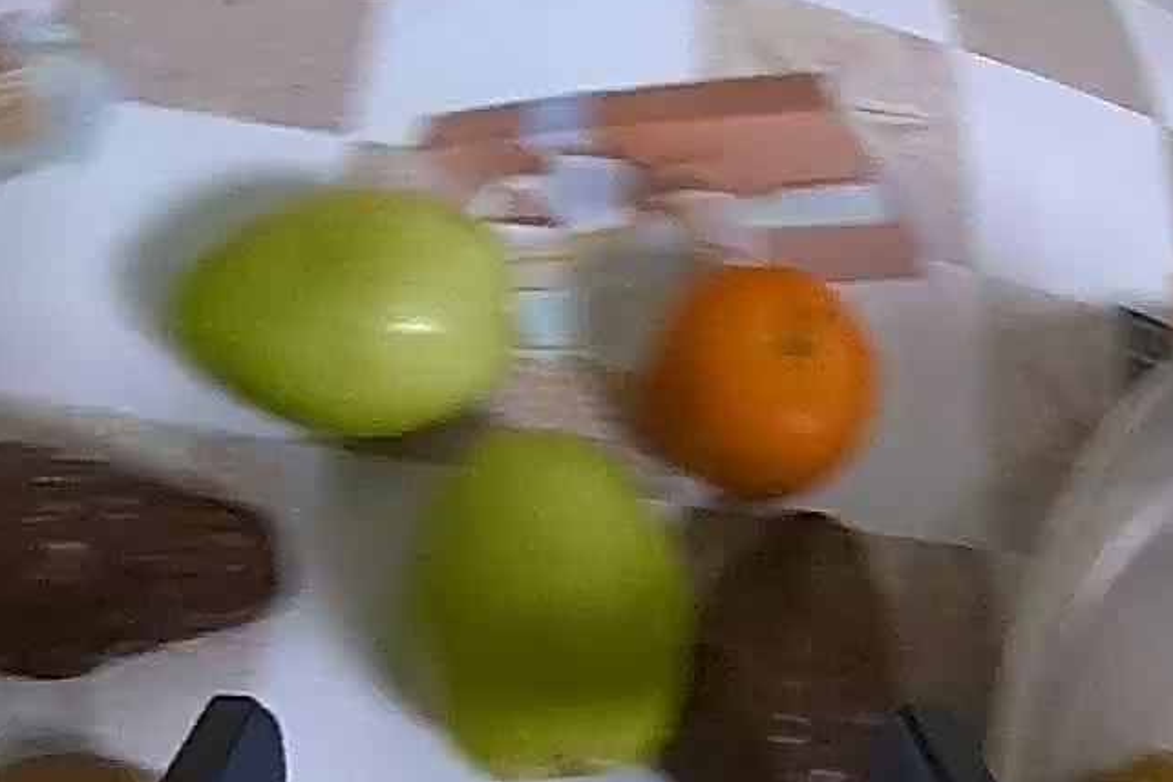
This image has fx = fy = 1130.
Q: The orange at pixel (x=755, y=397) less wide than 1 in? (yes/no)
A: no
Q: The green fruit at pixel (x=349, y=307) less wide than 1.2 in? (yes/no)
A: no
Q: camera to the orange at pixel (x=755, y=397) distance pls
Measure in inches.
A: 6.8 in
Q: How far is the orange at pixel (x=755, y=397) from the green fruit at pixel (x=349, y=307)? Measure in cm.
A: 6.4 cm
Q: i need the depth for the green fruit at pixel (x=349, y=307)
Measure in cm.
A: 15.6 cm
